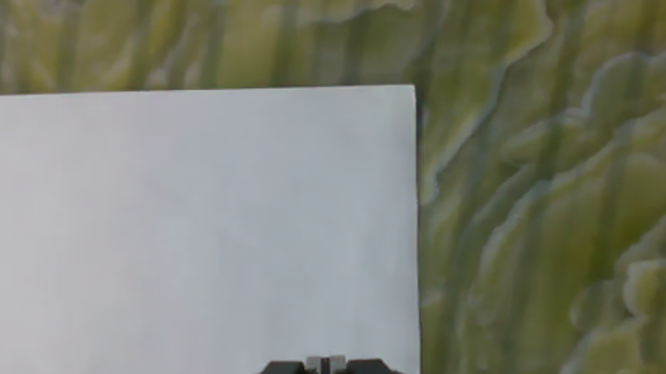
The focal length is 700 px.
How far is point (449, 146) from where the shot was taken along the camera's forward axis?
39.7cm

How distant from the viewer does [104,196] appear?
0.40 m

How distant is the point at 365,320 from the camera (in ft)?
1.33

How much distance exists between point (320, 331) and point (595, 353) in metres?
0.16

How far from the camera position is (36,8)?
1.281 ft

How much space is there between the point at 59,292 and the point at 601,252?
0.31 meters

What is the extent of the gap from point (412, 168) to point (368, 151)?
0.03m

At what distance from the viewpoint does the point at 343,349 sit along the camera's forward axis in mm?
408

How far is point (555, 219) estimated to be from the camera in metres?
0.40

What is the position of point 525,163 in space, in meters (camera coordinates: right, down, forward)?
(0.110, -0.013, 0.398)

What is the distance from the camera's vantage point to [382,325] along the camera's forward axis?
406mm

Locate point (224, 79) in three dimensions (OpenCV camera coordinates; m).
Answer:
(-0.061, -0.060, 0.394)

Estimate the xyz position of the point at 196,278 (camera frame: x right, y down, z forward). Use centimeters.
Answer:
(-7.8, 5.2, 40.4)

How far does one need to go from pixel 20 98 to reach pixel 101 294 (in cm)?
11.9

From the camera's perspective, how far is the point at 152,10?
1.280 feet

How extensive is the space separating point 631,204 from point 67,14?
1.097 feet

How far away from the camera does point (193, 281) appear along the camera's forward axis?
40.4 cm

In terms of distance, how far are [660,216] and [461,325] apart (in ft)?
0.42
